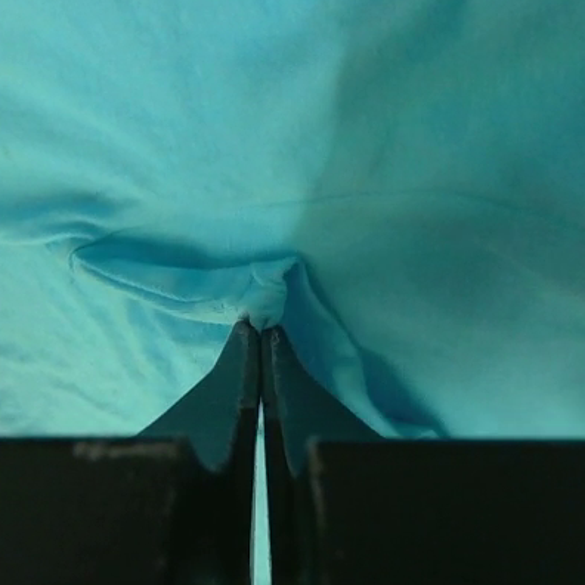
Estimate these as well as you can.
> Need to know: does aligning with the cloth at (420, 135) require a leftward move of the jaws?
No.
> How far in the gripper's pointing direction does the cloth at (420, 135) lie beyond the fingertips?
1.3 cm.
